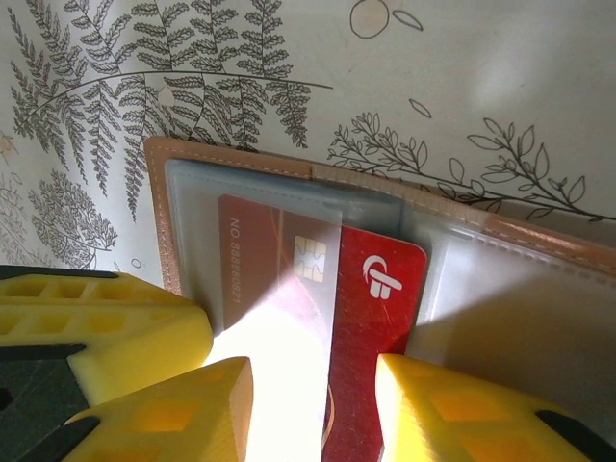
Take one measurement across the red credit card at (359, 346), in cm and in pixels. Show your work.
Actual size: about 1.9 cm
Edge pixels: (332, 344), (404, 350)
Size in pixels = sqrt((404 - 332)^2 + (350 - 344)^2) = 72 px
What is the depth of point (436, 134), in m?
0.078
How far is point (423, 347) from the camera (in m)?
0.086
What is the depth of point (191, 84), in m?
0.108
